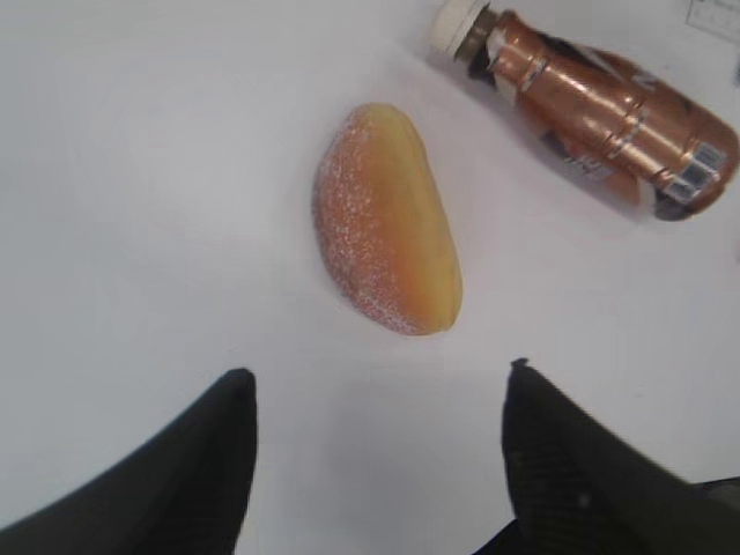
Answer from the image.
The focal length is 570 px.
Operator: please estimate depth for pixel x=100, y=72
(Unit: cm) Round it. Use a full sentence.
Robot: The camera is separated from pixel x=100, y=72 by 30 cm.
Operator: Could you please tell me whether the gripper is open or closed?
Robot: It is open.
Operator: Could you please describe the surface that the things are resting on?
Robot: They are resting on a plain, smooth, whitish surface.
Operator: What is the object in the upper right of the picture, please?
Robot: A copper-brown bottle lying down.
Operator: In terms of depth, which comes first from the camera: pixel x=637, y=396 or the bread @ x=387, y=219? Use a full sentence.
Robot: Pixel x=637, y=396 and the bread @ x=387, y=219 differ in depth, and the closer of them is the bread @ x=387, y=219.
